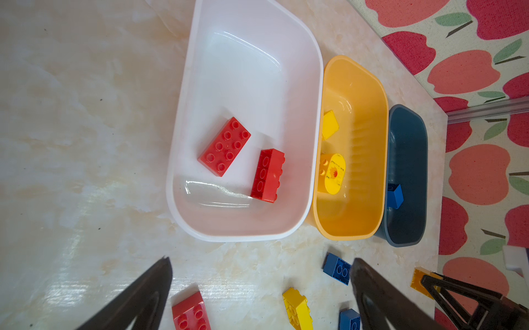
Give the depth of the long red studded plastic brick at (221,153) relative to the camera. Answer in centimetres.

21.8 centimetres

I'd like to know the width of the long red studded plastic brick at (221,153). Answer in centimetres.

3.1 centimetres

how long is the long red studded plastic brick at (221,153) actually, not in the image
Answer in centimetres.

6.5 centimetres

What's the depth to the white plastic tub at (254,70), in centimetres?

26.3 centimetres

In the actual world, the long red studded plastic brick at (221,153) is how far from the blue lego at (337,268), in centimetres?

26.7 centimetres

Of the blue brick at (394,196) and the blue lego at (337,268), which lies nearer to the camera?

The blue lego

